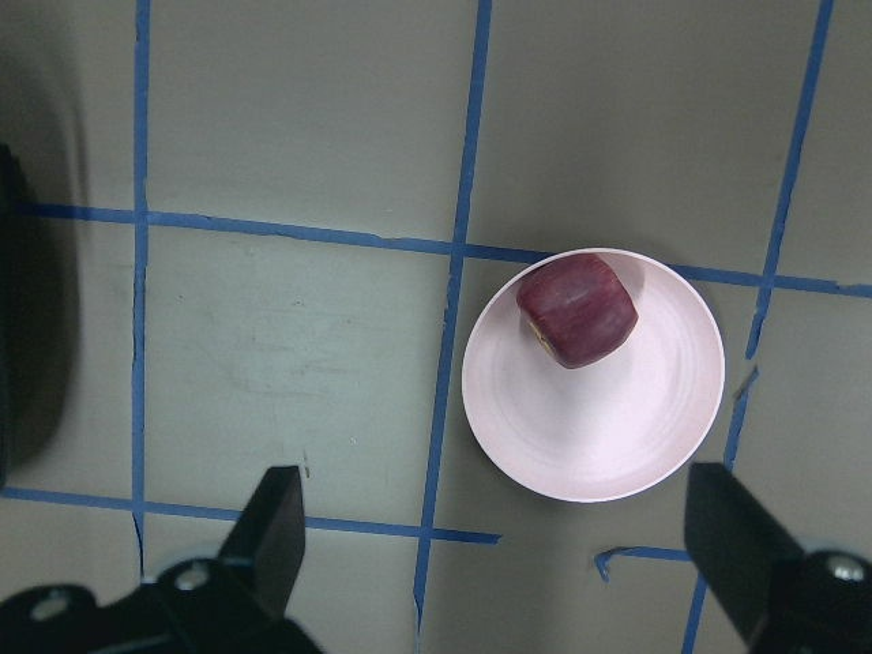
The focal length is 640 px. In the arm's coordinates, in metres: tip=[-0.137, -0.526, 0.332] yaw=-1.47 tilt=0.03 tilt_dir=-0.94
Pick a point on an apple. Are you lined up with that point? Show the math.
Apple: at (574, 300)
Where the gripper would land: (460, 292)
Error right in the image ≈ 0.074 m
Error up in the image ≈ 0.004 m
Image right, in the arm's axes = (cos(yaw), sin(yaw)) = (cos(-1.47), sin(-1.47)) = (0.101, -0.995)
Image up, in the arm's axes = (-sin(yaw), cos(yaw)) = (0.995, 0.101)
Move = error right × image right + error up × image up = 0.074 × (0.101, -0.995) + 0.004 × (0.995, 0.101) = (0.011, -0.073) m
Target = tip + move = (-0.137, -0.526) + (0.011, -0.073) = (-0.126, -0.599) m
Distance to move = √(0.011² + (-0.073)²) = 0.074 m
Lined up (within 0.02 m)? 0.074 ≥ 0.02, so no
